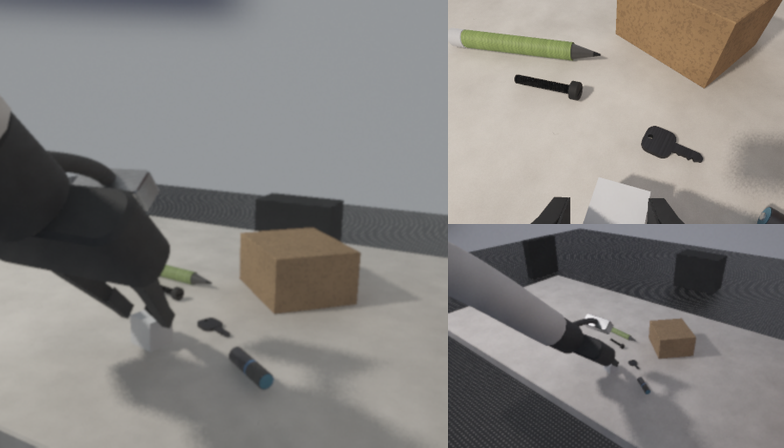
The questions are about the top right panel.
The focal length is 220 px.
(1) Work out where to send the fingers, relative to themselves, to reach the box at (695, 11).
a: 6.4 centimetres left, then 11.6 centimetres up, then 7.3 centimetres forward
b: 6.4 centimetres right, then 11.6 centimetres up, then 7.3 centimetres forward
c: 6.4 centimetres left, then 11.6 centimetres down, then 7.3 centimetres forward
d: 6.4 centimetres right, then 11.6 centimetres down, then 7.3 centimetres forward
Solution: b
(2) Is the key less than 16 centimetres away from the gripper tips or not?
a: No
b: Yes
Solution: b
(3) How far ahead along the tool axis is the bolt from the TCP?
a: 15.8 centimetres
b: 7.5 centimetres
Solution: b
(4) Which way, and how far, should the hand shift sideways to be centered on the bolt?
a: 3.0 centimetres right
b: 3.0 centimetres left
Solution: b
